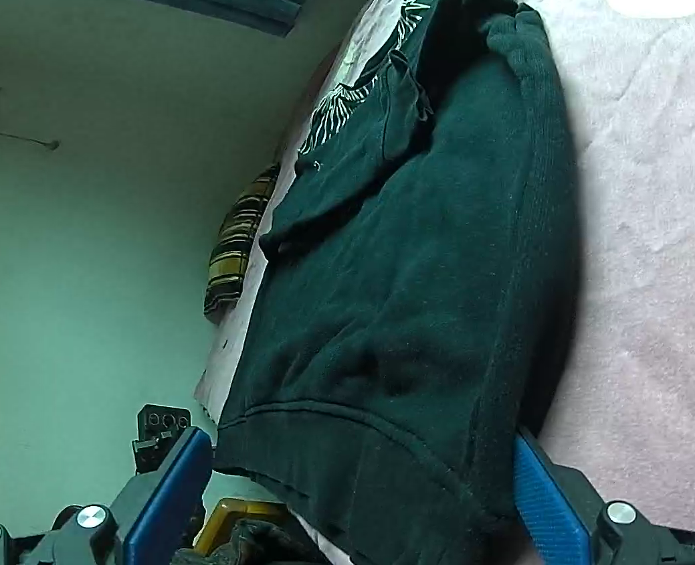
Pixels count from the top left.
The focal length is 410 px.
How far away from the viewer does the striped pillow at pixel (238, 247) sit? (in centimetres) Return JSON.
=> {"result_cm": 104.5}
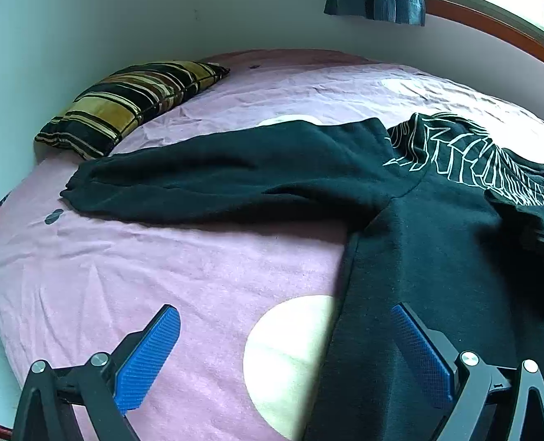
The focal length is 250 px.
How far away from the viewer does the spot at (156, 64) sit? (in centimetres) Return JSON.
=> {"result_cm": 46.9}
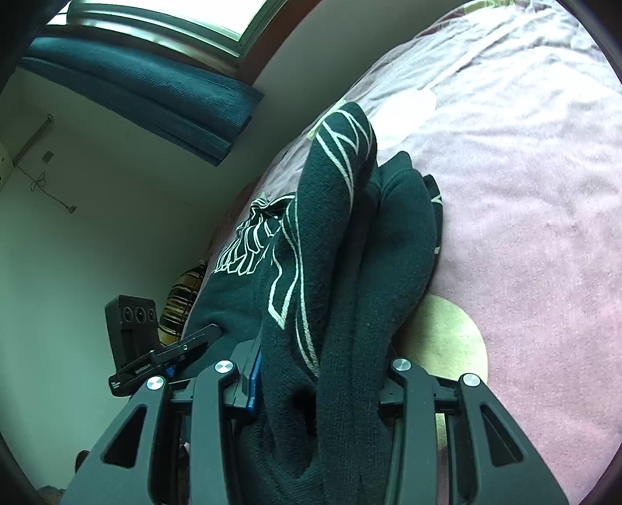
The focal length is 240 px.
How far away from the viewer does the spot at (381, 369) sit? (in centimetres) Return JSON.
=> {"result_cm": 7.6}
